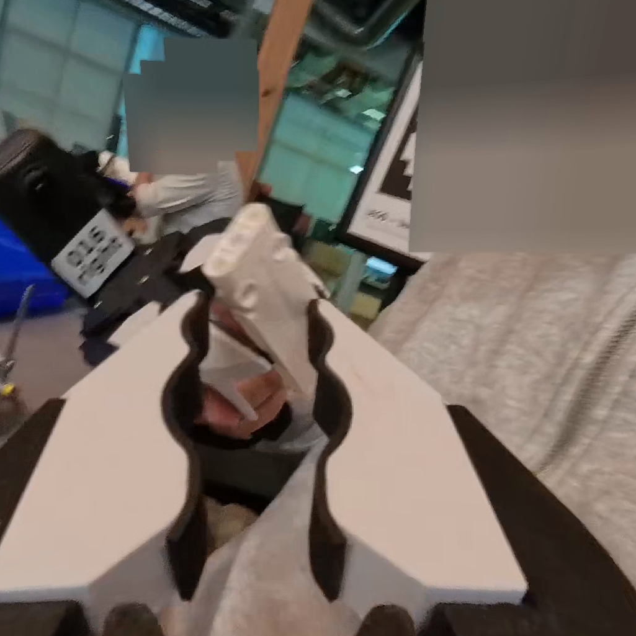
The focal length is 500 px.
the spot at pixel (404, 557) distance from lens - 3 inches
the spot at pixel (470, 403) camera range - 10 inches
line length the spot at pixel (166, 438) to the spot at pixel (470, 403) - 8 inches
